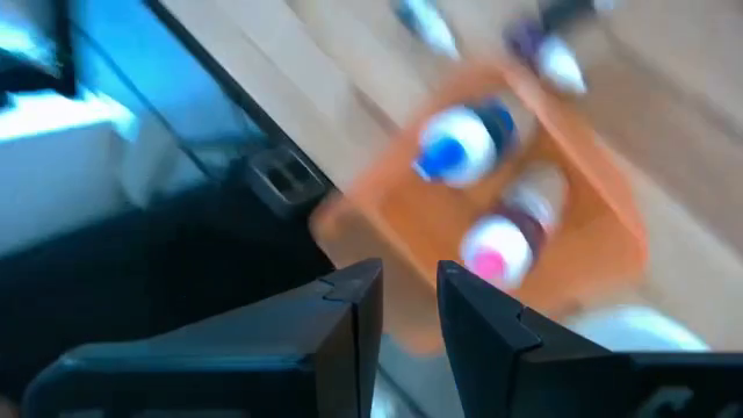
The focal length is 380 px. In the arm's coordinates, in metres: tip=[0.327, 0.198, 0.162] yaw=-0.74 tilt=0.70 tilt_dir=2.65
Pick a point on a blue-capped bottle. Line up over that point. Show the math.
Blue-capped bottle: at (468, 135)
Spot straight below the gripper: (574, 133)
Error right in the image ~ -0.024 m
Error up in the image ~ 0.017 m
Image right, in the arm's axes = (cos(yaw), sin(yaw)) = (cos(-0.74), sin(-0.74)) = (0.738, -0.674)
Image up, in the arm's axes = (-sin(yaw), cos(yaw)) = (0.674, 0.738)
Move = error right * image right + error up * image up = -0.024 * (0.738, -0.674) + 0.017 * (0.674, 0.738) = (-0.006, 0.029) m
New position = tip + move = (0.327, 0.198) + (-0.006, 0.029) = (0.321, 0.227) m
Distance to move = sqrt((-0.006)**2 + 0.029**2) = 0.030 m
Lined up before moving (within 0.02 m)? 0.030 >= 0.02, so no
